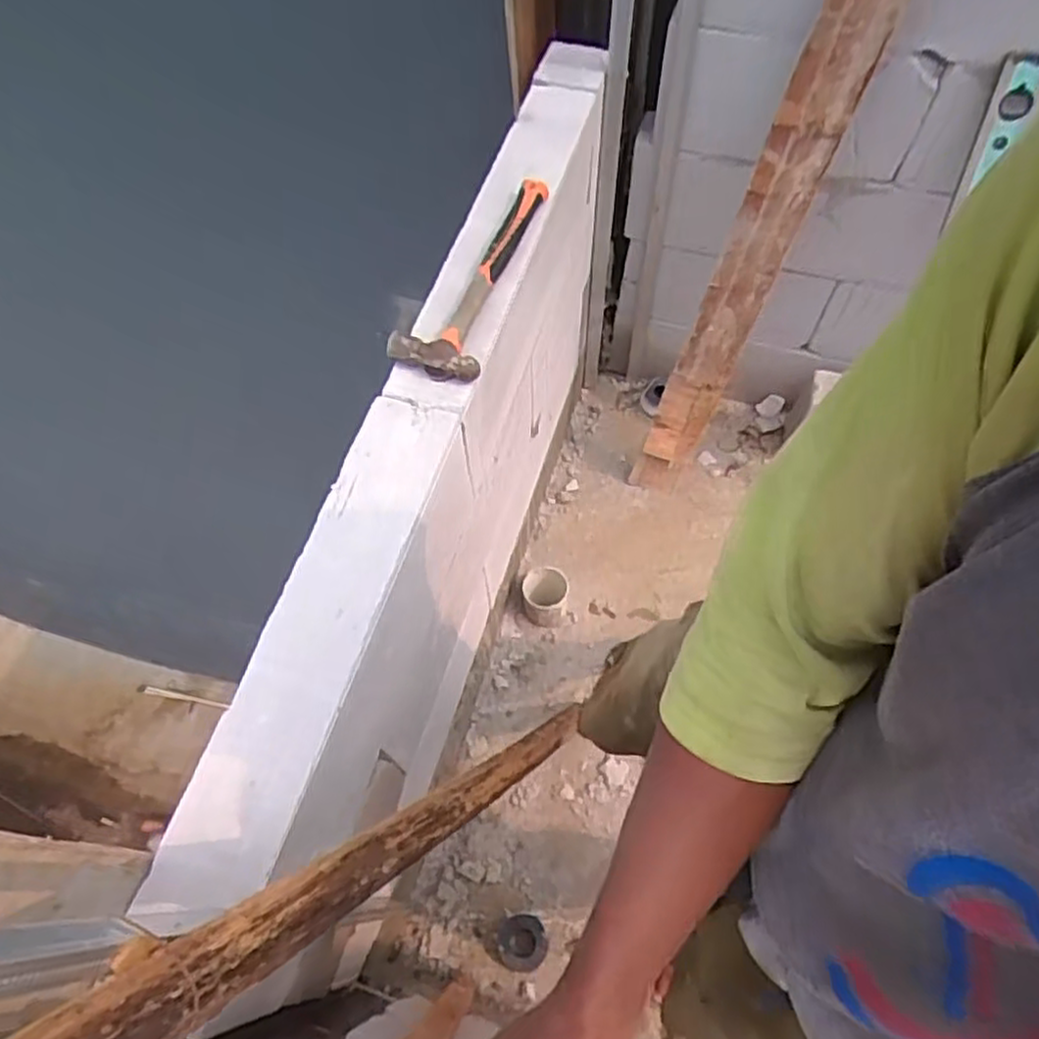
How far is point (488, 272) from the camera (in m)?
0.87
